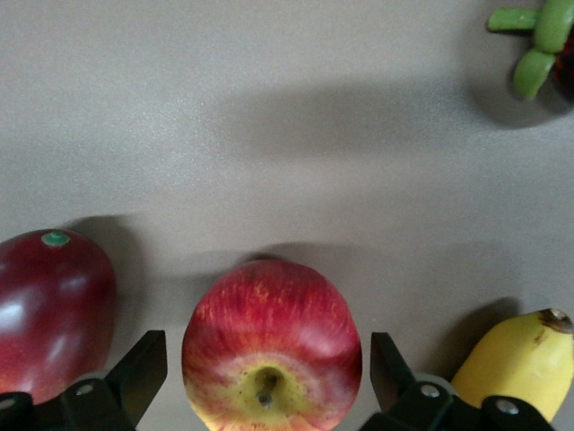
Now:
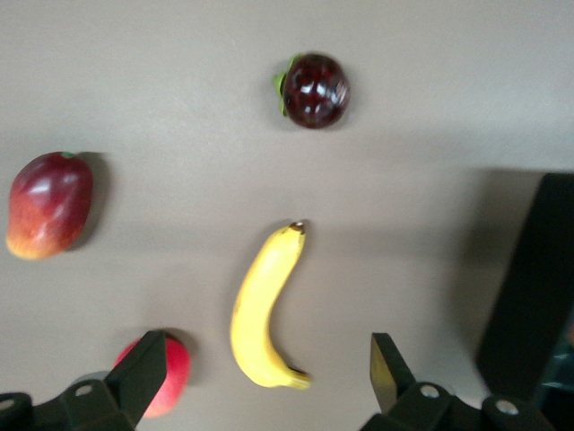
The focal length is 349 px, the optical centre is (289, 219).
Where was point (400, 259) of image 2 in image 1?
out of view
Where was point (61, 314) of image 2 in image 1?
out of view
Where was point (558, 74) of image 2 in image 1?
out of view
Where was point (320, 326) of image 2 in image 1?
out of view
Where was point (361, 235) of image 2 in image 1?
out of view
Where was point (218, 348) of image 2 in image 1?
out of view
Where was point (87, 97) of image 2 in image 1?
[83, 105]
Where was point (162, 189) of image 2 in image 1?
hidden
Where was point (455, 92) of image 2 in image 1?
out of view
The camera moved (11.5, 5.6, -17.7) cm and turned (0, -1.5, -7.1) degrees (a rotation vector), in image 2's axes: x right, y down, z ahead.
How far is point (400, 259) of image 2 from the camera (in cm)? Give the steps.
Match in image 1: out of view, so can't triangulate
Estimated depth ≈ 35.7 cm
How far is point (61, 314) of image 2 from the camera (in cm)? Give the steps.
Match in image 1: out of view, so can't triangulate
Estimated depth ≈ 40.6 cm
